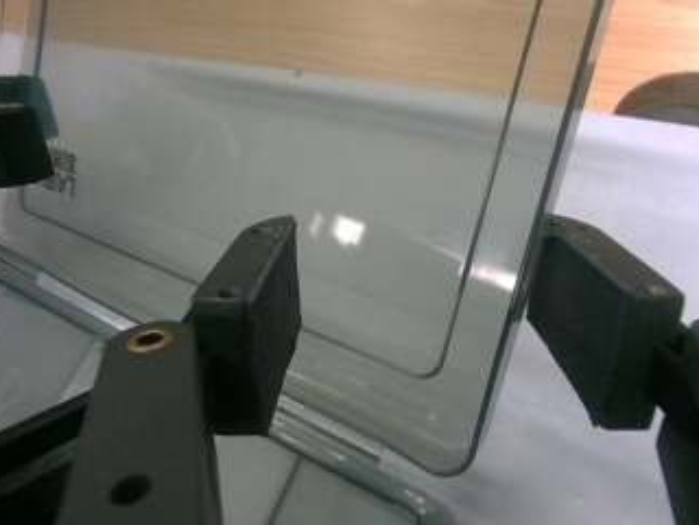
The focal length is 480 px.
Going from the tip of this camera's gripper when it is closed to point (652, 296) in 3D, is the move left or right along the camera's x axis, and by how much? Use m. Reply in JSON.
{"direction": "right", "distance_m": 0.028}

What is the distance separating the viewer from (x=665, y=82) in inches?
6.78

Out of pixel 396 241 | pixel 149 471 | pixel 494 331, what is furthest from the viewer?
pixel 396 241

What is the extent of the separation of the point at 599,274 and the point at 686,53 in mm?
157

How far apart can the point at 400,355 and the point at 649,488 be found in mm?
67

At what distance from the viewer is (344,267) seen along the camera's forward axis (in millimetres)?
147

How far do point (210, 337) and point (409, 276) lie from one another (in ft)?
0.24

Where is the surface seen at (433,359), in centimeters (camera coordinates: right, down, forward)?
(2.1, 2.5, 11.9)

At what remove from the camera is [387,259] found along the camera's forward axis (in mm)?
141

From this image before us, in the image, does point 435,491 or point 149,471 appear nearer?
point 149,471

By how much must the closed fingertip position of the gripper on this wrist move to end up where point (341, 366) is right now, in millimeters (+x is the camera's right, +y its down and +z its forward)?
(-18, 20, 19)

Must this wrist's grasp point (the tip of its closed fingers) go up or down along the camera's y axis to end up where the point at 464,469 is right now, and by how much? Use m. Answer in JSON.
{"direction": "down", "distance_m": 0.046}

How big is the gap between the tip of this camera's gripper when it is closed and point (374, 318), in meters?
0.03

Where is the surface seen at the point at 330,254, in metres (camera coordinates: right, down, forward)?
(-0.006, -0.002, 0.152)

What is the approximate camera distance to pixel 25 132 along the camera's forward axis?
0.15m

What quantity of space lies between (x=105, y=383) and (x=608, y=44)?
214mm

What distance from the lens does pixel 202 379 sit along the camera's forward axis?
0.218 feet

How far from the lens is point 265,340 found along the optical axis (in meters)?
0.08

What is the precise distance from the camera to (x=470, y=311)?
12.1cm

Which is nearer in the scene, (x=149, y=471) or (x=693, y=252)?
(x=149, y=471)

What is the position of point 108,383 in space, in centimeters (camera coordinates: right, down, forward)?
(-3.2, 1.6, 6.4)

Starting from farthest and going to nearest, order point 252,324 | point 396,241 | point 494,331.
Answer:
1. point 396,241
2. point 494,331
3. point 252,324

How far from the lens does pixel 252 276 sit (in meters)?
0.08

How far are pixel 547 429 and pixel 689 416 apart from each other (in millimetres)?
63

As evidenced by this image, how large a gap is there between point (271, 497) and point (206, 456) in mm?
93

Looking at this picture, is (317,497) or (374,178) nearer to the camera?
(317,497)

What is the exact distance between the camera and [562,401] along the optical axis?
0.402 ft
